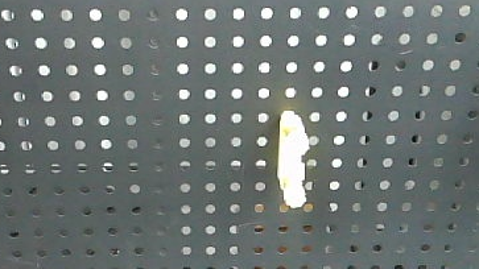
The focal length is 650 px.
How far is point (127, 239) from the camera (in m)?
0.425
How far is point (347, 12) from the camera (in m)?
0.362
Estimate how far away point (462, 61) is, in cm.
37.9
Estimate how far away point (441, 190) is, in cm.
41.5
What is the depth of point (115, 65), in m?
0.371
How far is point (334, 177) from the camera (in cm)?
40.7
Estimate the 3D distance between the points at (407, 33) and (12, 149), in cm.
24.1
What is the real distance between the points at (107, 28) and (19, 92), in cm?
6.5
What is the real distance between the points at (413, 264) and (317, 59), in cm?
16.1
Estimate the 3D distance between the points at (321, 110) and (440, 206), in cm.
10.7
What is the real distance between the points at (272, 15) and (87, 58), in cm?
10.7
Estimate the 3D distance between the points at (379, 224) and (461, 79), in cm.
10.4
